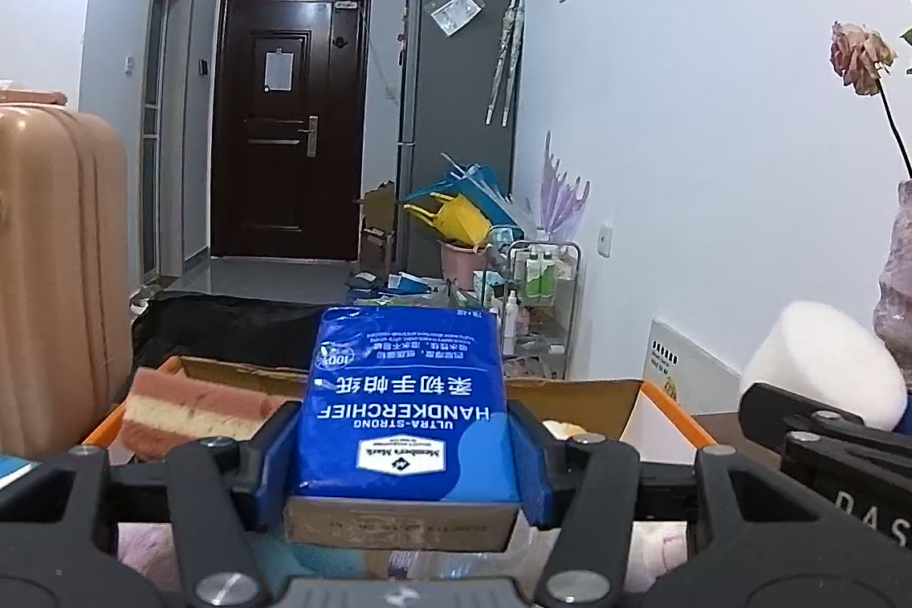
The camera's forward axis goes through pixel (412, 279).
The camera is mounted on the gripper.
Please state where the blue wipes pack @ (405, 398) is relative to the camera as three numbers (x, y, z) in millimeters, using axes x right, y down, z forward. 0, 32, 141
